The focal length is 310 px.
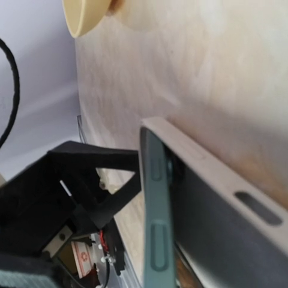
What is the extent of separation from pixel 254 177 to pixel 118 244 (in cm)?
30.9

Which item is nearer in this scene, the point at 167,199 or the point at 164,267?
the point at 164,267

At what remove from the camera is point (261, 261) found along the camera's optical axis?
0.078m

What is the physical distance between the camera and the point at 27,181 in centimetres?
19.2

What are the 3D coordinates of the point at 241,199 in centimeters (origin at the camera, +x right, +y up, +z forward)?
(2.9, -1.7, 8.8)

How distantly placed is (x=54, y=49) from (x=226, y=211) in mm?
507

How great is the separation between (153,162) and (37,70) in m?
0.484

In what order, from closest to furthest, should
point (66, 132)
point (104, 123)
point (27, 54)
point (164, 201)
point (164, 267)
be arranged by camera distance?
point (164, 267), point (164, 201), point (104, 123), point (27, 54), point (66, 132)

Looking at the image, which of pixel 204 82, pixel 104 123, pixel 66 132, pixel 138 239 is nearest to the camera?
pixel 204 82

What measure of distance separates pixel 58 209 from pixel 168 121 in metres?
0.112

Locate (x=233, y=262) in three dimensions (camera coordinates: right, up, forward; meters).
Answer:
(0.029, -0.038, 0.093)

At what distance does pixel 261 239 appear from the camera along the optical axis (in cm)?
7.6

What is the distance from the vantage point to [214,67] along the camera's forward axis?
0.355ft

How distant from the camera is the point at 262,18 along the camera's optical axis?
3.11 inches

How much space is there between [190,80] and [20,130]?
20.81 inches

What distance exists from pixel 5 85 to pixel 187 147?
1.634 ft

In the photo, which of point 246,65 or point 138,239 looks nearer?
point 246,65

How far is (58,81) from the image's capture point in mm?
560

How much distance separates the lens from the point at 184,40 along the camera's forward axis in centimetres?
12.6

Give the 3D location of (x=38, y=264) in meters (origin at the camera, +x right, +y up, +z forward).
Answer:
(-0.039, -0.044, 0.105)

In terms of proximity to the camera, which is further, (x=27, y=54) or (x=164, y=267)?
(x=27, y=54)

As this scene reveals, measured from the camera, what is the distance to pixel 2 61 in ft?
1.648

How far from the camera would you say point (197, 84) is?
12.3 centimetres
